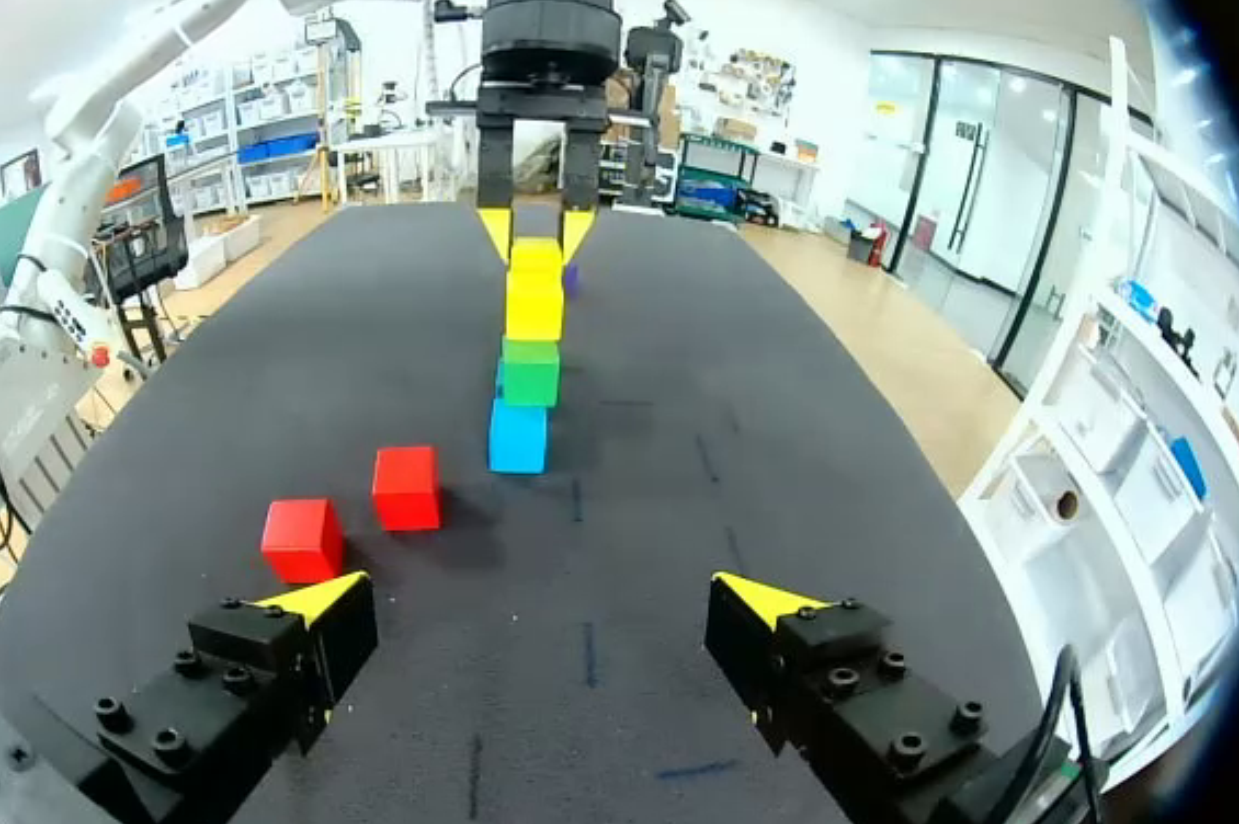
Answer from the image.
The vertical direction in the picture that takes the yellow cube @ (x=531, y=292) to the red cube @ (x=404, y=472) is down.
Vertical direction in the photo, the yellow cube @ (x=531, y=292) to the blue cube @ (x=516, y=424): down.
